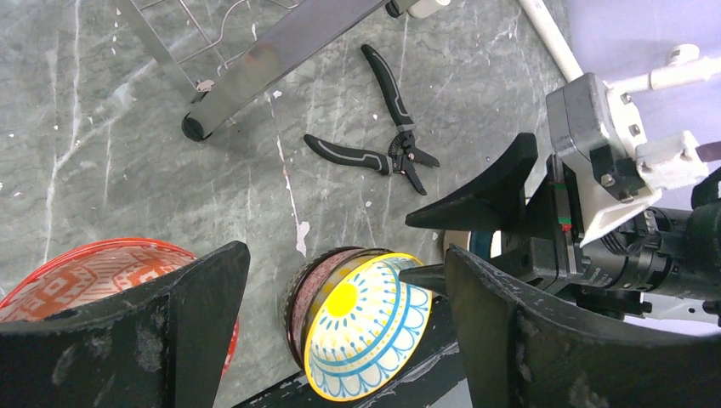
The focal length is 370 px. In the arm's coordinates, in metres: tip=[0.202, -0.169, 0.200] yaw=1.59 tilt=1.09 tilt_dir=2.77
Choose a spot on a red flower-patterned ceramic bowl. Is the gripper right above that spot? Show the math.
Red flower-patterned ceramic bowl: pixel (106, 267)
Spot straight below the gripper: (218, 240)
Gap right in the picture ≈ -0.077 m
Gap up in the picture ≈ -0.015 m
Picture right, in the arm's axes = (cos(yaw), sin(yaw)) = (cos(1.59), sin(1.59)) = (-0.019, 1.000)
Picture up, in the arm's axes = (-sin(yaw), cos(yaw)) = (-1.000, -0.019)
Move = gap right × picture right + gap up × picture up = -0.077 × (-0.019, 1.000) + (-0.015) × (-1.000, -0.019) = (0.016, -0.077) m
New position = tip + move = (0.202, -0.169) + (0.016, -0.077) = (0.218, -0.246) m
Distance to move = √(0.016² + (-0.077)²) = 0.079 m
Lined up (within 0.02 m)? 0.079 ≥ 0.02, so no
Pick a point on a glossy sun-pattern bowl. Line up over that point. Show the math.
Glossy sun-pattern bowl: pixel (369, 323)
Spot straight below the gripper: (218, 240)
Gap right in the picture ≈ 0.119 m
Gap up in the picture ≈ -0.072 m
Picture right, in the arm's axes = (cos(yaw), sin(yaw)) = (cos(1.59), sin(1.59)) = (-0.019, 1.000)
Picture up, in the arm's axes = (-sin(yaw), cos(yaw)) = (-1.000, -0.019)
Move = gap right × picture right + gap up × picture up = 0.119 × (-0.019, 1.000) + (-0.072) × (-1.000, -0.019) = (0.070, 0.120) m
New position = tip + move = (0.202, -0.169) + (0.070, 0.120) = (0.272, -0.049) m
Distance to move = √(0.070² + 0.120²) = 0.139 m
Lined up before the move (within 0.02 m)? 0.139 ≥ 0.02, so no
